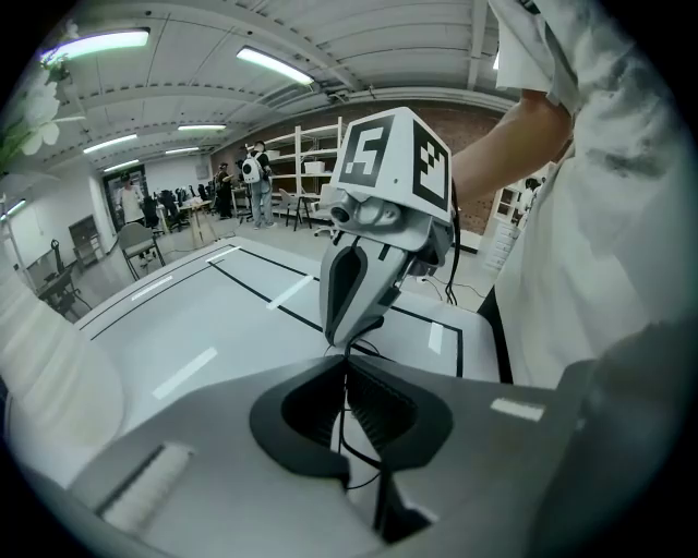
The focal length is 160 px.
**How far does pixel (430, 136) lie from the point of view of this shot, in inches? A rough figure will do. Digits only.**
3

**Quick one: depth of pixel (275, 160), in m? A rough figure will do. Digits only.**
3.39

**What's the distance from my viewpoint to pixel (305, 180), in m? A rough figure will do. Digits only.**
3.56

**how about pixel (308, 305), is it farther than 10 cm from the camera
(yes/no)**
Yes.

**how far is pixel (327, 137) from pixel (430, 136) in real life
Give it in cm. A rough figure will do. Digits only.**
409

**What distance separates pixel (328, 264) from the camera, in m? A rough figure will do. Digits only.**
0.17

